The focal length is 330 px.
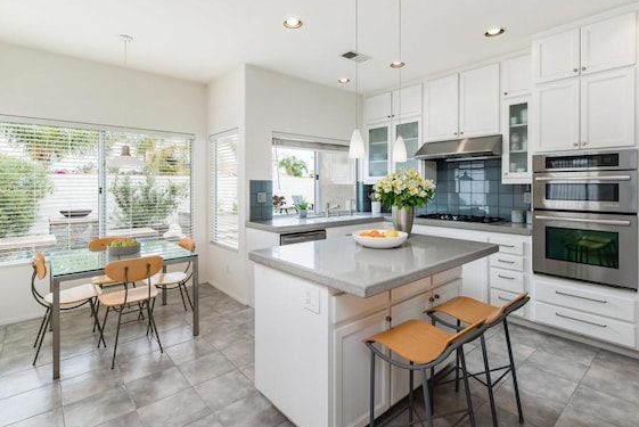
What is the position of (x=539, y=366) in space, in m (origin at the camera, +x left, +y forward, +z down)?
(-1.69, 2.55, 1.17)

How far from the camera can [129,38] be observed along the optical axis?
3028 millimetres

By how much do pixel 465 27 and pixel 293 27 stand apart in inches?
60.7

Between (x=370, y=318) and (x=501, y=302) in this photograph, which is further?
(x=501, y=302)

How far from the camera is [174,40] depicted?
3.09m

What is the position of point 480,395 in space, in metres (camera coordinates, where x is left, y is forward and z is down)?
(-1.06, 2.18, 1.19)

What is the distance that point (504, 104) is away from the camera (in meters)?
3.46

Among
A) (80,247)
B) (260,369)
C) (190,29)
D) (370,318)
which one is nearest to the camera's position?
(370,318)

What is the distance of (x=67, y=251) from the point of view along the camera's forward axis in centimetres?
321

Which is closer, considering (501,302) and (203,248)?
(501,302)

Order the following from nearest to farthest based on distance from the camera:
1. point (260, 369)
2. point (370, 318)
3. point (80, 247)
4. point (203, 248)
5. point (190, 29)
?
1. point (370, 318)
2. point (260, 369)
3. point (190, 29)
4. point (80, 247)
5. point (203, 248)

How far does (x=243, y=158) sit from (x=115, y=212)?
1.69m

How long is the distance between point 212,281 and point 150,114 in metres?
2.34

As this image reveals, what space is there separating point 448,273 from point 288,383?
128 cm

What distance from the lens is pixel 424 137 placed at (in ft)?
13.6

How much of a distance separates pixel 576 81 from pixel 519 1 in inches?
33.9

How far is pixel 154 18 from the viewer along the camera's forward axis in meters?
2.68

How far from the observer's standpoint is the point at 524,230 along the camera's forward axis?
3104 millimetres

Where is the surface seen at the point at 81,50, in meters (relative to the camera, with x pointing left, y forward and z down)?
(2.46, 3.31, -1.69)

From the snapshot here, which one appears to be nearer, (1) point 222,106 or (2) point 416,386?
(2) point 416,386

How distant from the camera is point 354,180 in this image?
509 centimetres

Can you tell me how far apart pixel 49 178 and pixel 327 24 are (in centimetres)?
328

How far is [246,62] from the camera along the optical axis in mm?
3605
